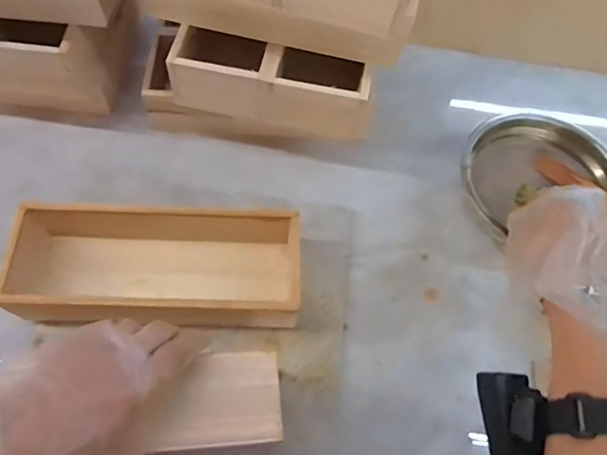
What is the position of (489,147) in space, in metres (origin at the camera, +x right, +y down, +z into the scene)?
(0.211, -0.091, 0.537)

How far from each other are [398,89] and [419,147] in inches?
3.45

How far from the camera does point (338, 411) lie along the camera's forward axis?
0.438 metres

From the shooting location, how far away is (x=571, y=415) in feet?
1.021

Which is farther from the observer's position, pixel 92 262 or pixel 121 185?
pixel 121 185

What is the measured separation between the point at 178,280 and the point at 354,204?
0.713 feet

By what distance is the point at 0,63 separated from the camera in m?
0.442

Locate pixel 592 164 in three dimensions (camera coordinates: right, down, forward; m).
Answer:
(0.308, -0.067, 0.513)

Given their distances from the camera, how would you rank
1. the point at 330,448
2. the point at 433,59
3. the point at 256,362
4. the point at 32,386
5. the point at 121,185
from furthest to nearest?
the point at 433,59
the point at 121,185
the point at 330,448
the point at 256,362
the point at 32,386

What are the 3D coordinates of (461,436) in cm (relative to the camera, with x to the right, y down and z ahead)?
(14.7, 19.6, 44.0)

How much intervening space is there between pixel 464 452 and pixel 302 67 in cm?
40.6

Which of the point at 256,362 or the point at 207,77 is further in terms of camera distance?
the point at 207,77

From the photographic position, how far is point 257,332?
45.0 cm

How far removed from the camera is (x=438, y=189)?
0.555 meters

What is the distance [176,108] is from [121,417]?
0.346 metres

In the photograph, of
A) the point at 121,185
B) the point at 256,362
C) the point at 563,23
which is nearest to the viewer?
the point at 256,362

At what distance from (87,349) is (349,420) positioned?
26.1 cm

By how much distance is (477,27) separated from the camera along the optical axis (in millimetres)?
723

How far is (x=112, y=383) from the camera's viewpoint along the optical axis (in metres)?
0.270

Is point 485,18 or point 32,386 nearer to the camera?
point 32,386

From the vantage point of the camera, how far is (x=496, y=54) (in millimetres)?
710

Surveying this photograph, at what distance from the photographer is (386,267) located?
0.513 metres

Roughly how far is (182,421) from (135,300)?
0.391 ft
